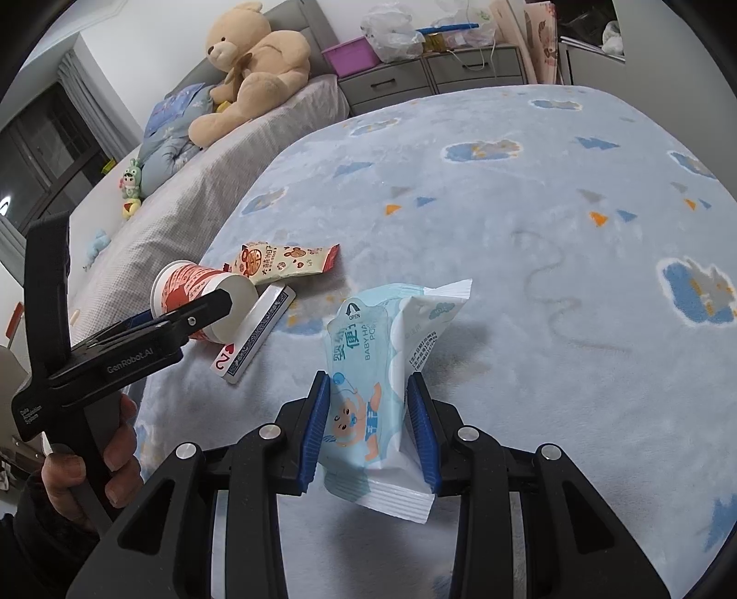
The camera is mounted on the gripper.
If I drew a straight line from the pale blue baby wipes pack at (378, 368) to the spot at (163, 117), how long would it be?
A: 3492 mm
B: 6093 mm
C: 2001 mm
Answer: C
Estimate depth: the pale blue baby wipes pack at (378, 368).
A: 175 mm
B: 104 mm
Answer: B
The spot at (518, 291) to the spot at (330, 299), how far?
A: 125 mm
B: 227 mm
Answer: A
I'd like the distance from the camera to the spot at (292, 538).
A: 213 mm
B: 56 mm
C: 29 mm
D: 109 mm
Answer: D
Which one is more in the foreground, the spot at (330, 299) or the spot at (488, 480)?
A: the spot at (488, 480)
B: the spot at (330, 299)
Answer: A
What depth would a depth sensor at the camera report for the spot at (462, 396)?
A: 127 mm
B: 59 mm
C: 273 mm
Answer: A
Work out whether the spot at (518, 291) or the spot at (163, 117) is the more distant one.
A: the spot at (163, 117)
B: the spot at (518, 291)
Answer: A
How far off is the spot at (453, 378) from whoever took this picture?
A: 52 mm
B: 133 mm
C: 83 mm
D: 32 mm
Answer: B
